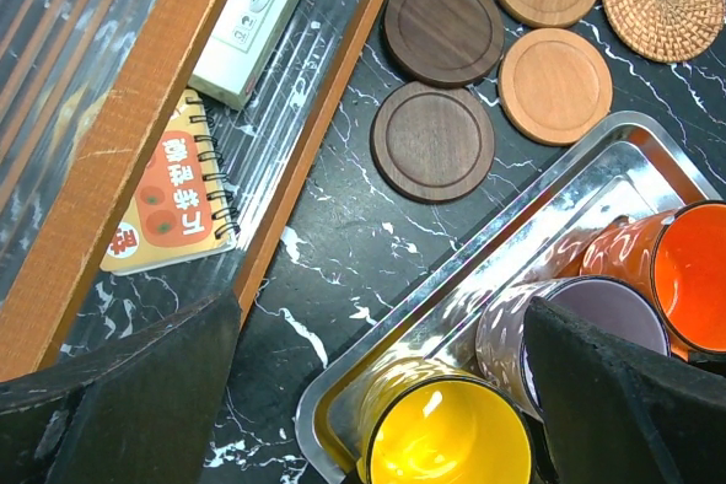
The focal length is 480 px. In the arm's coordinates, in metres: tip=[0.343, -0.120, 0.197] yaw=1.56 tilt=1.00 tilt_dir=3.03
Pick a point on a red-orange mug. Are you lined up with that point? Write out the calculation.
Red-orange mug: at (703, 259)
Spot straight below the gripper: (339, 306)
Offset right in the image ≈ 0.241 m
Offset up in the image ≈ 0.034 m
Image right, in the arm's axes = (cos(yaw), sin(yaw)) = (cos(1.56), sin(1.56)) = (0.011, 1.000)
Image up, in the arm's axes = (-sin(yaw), cos(yaw)) = (-1.000, 0.011)
Move = offset right × image right + offset up × image up = 0.241 × (0.011, 1.000) + 0.034 × (-1.000, 0.011) = (-0.031, 0.241) m
Target = tip + move = (0.343, -0.120) + (-0.031, 0.241) = (0.312, 0.121) m
Distance to move = √((-0.031)² + 0.241²) = 0.243 m
Lined up (within 0.02 m)? 0.243 ≥ 0.02, so no
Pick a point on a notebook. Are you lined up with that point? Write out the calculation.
Notebook: at (178, 219)
Spot straight below the gripper: (339, 306)
Offset right in the image ≈ -0.104 m
Offset up in the image ≈ 0.054 m
Image right, in the arm's axes = (cos(yaw), sin(yaw)) = (cos(1.56), sin(1.56)) = (0.011, 1.000)
Image up, in the arm's axes = (-sin(yaw), cos(yaw)) = (-1.000, 0.011)
Move = offset right × image right + offset up × image up = -0.104 × (0.011, 1.000) + 0.054 × (-1.000, 0.011) = (-0.055, -0.103) m
Target = tip + move = (0.343, -0.120) + (-0.055, -0.103) = (0.288, -0.223) m
Distance to move = √((-0.055)² + (-0.103)²) = 0.117 m
Lined up (within 0.02 m)? 0.117 ≥ 0.02, so no
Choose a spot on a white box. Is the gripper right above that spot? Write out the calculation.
White box: at (254, 16)
Spot straight below the gripper: (339, 306)
Offset right in the image ≈ -0.059 m
Offset up in the image ≈ 0.176 m
Image right, in the arm's axes = (cos(yaw), sin(yaw)) = (cos(1.56), sin(1.56)) = (0.011, 1.000)
Image up, in the arm's axes = (-sin(yaw), cos(yaw)) = (-1.000, 0.011)
Move = offset right × image right + offset up × image up = -0.059 × (0.011, 1.000) + 0.176 × (-1.000, 0.011) = (-0.177, -0.057) m
Target = tip + move = (0.343, -0.120) + (-0.177, -0.057) = (0.166, -0.177) m
Distance to move = √((-0.177)² + (-0.057)²) = 0.186 m
Lined up (within 0.02 m)? 0.186 ≥ 0.02, so no
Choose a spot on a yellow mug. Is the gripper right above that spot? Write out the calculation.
Yellow mug: at (444, 471)
Spot straight below the gripper: (339, 306)
Offset right in the image ≈ 0.069 m
Offset up in the image ≈ -0.106 m
Image right, in the arm's axes = (cos(yaw), sin(yaw)) = (cos(1.56), sin(1.56)) = (0.011, 1.000)
Image up, in the arm's axes = (-sin(yaw), cos(yaw)) = (-1.000, 0.011)
Move = offset right × image right + offset up × image up = 0.069 × (0.011, 1.000) + (-0.106) × (-1.000, 0.011) = (0.107, 0.068) m
Target = tip + move = (0.343, -0.120) + (0.107, 0.068) = (0.450, -0.052) m
Distance to move = √(0.107² + 0.068²) = 0.127 m
Lined up (within 0.02 m)? 0.127 ≥ 0.02, so no
